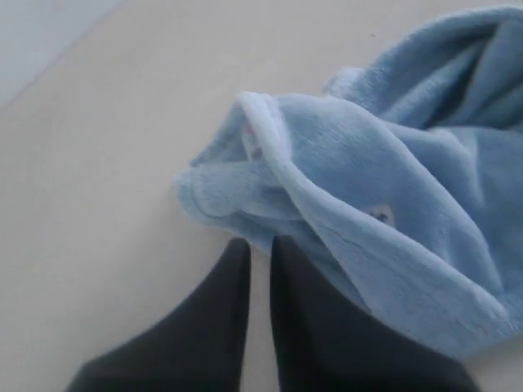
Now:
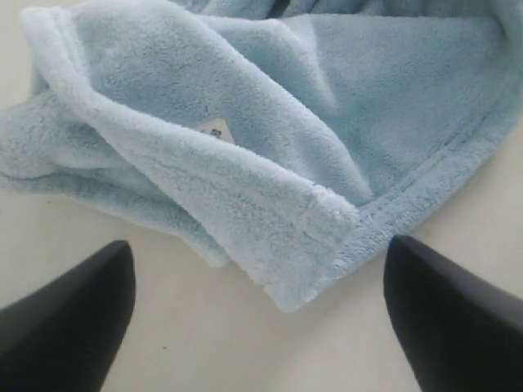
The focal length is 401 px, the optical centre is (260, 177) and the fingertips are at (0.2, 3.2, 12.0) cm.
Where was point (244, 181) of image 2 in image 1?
[413, 268]
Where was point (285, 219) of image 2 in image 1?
[441, 305]
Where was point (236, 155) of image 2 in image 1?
[412, 247]
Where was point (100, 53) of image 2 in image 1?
[302, 141]
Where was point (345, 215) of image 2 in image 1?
[497, 315]
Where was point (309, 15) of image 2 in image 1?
[473, 129]
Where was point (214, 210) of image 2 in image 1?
[377, 282]
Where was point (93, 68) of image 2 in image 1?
[297, 152]
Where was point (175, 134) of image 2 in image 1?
[365, 221]
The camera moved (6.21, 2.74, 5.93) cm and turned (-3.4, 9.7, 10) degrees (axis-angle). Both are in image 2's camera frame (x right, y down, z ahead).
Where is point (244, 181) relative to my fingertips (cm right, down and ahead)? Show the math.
In image 1: (413, 268)
Lens distortion: small
Corrected for the turn = (413, 268) rotated by (3.4, -9.7, -10) degrees = (349, 219)
Disparity in x = 349 - 244 = 105 px
Pixels from centre = 349 - 260 = 89 px
Depth = (focal length * move right - pixels from centre * move ahead) / disparity = (401 * 6.21 - 89 * 5.93) / 105 = (2490.21 - 527.77) / 105 = 1962.44 / 105 = 18.7 cm
Right of the camera = (x - centre x) * depth / focal length = (244 - 260) * 18.7 / 401 = -0.7 cm
Down from the camera = (y - centre y) * depth / focal length = (181 - 177) * 18.7 / 401 = 0.2 cm
Offset = (right, down, depth) - fingertips = (-0.7, 0.2, 18.7) - (0.2, 3.2, 12.0) = (-0.9, -3.0, 6.7) cm
Between the fingers? no
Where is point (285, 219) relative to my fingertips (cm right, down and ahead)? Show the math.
In image 1: (441, 305)
Lens distortion: small
Corrected for the turn = (441, 305) rotated by (3.4, -9.7, -10) degrees = (378, 247)
Disparity in x = 378 - 285 = 93 px
Pixels from centre = 378 - 260 = 118 px
Depth = (focal length * move right - pixels from centre * move ahead) / disparity = (401 * 6.21 - 118 * 5.93) / 93 = (2490.21 - 699.74) / 93 = 1790.47 / 93 = 19.3 cm
Right of the camera = (x - centre x) * depth / focal length = (285 - 260) * 19.3 / 401 = 1.2 cm
Down from the camera = (y - centre y) * depth / focal length = (219 - 177) * 19.3 / 401 = 2.0 cm
Offset = (right, down, depth) - fingertips = (1.2, 2.0, 19.3) - (0.2, 3.2, 12.0) = (1.0, -1.2, 7.3) cm
Between the fingers? no
